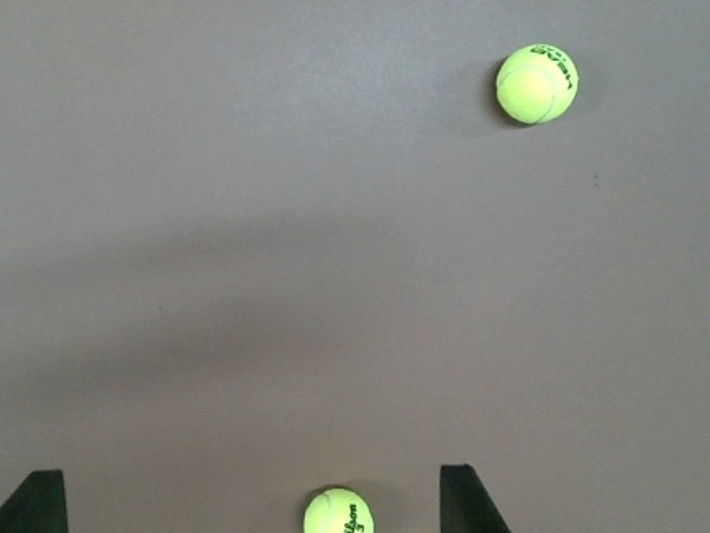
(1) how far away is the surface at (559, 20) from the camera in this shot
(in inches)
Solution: 23 inches
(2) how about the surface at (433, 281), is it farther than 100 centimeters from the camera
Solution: no
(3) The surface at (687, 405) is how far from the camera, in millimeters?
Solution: 672 millimeters
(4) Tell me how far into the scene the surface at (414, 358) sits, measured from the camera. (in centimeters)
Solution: 64 centimeters
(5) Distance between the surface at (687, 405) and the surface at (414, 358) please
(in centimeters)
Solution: 28 centimeters
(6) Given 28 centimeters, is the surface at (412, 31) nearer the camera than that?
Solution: no
